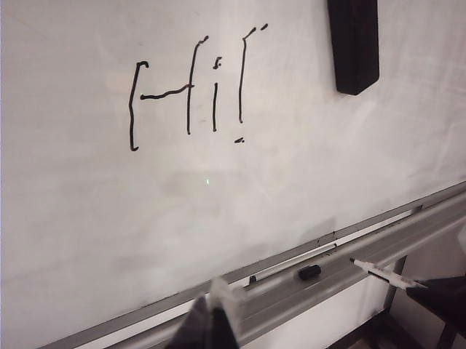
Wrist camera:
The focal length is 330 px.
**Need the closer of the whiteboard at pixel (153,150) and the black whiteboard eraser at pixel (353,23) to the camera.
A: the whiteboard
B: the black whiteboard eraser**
A

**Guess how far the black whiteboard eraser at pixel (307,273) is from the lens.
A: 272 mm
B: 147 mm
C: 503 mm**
C

